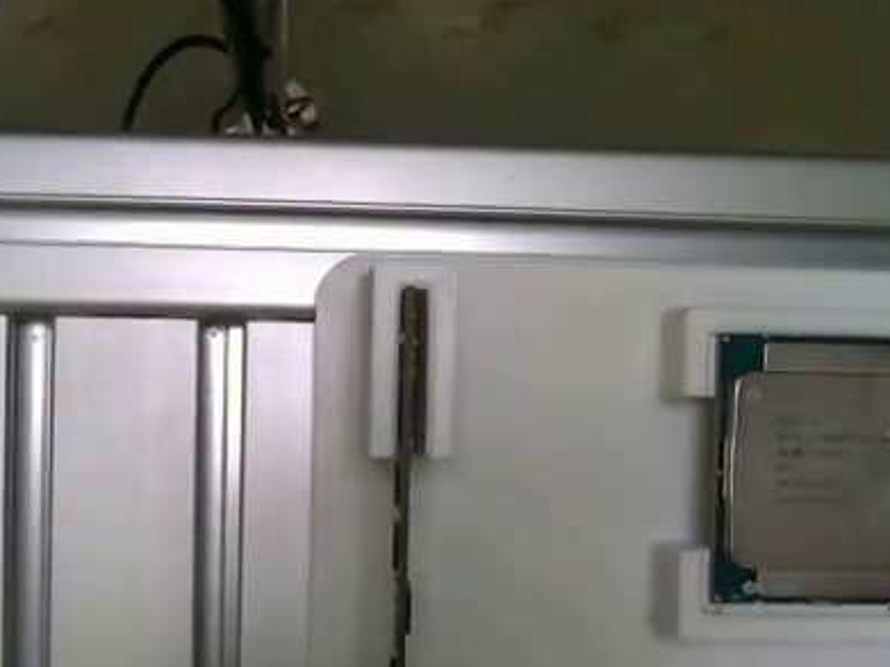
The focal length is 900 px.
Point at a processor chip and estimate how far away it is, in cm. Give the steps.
Pixel: (829, 438)
Edges: (826, 603), (834, 339)
Span in pixels = √((834 − 826)² + (603 − 339)²) = 264 px
Real span ≈ 5.1 cm
Distance = focal length × real span ÷ span in pixels = 900 × 5.1 ÷ 264 = 17.4 cm
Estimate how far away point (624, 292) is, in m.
0.183
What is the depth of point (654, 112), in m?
1.053
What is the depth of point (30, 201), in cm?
18.5
